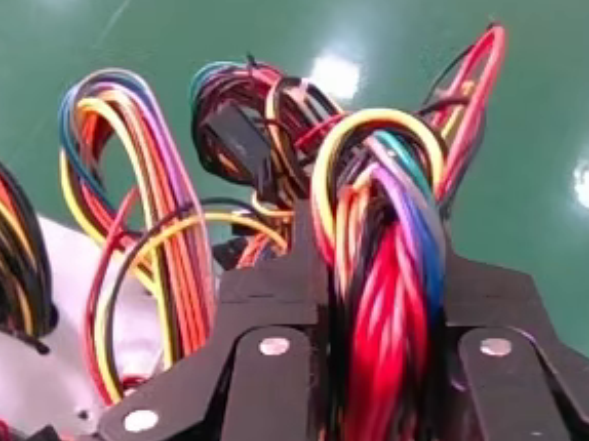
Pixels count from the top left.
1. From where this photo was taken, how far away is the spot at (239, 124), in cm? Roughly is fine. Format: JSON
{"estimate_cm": 32}
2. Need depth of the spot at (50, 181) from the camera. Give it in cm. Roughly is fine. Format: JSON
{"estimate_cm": 163}
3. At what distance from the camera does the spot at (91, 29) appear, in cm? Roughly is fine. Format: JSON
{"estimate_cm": 198}
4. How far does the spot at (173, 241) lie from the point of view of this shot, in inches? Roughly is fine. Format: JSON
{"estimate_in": 10}
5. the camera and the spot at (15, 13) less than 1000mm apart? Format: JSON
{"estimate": false}
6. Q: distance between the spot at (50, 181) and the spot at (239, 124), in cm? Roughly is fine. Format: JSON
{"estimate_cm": 138}
